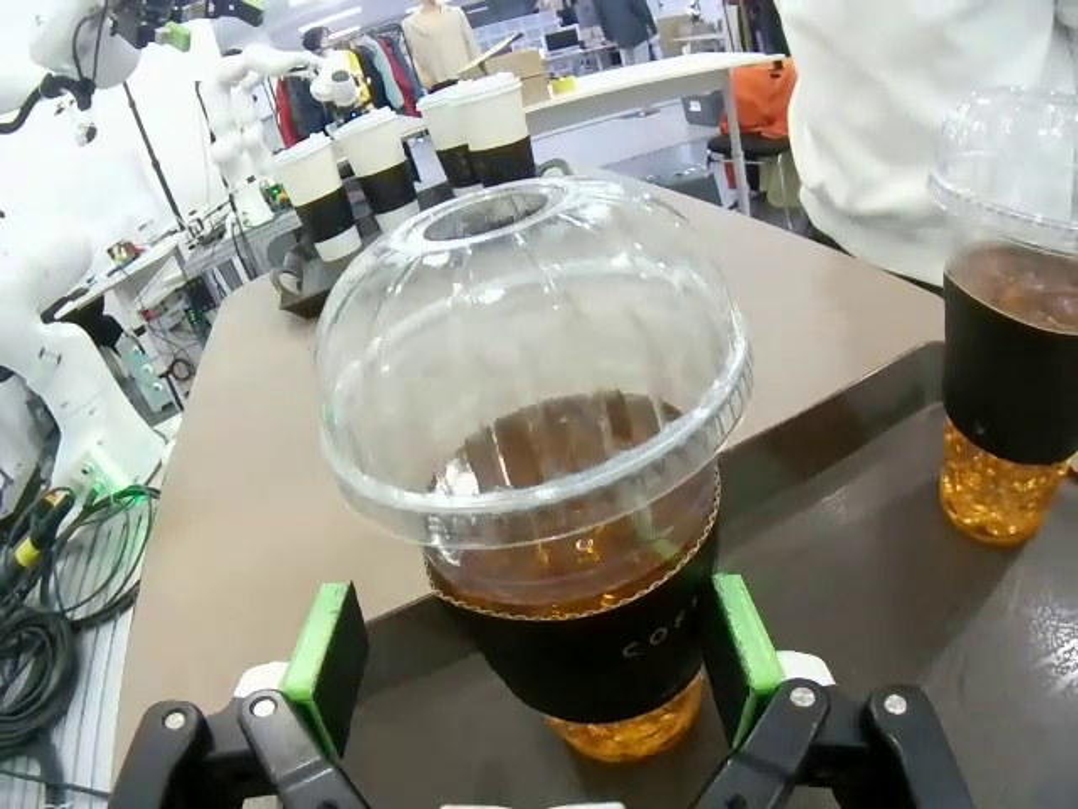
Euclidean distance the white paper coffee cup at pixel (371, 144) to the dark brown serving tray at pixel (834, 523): 72.0 cm
